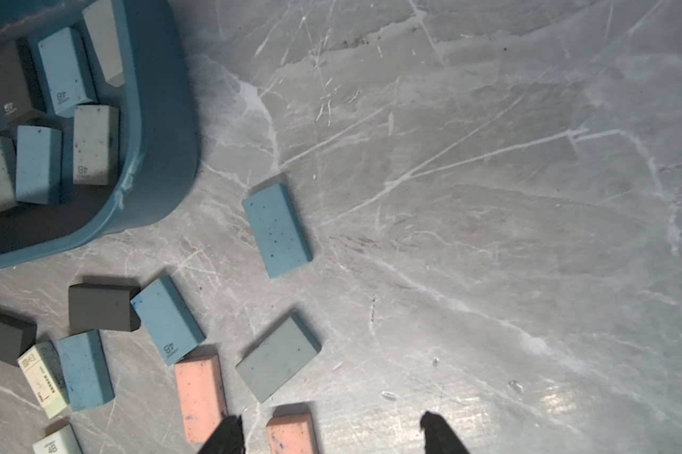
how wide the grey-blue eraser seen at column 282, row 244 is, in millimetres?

25 millimeters.

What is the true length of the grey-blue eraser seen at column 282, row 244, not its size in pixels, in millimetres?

44 millimeters.

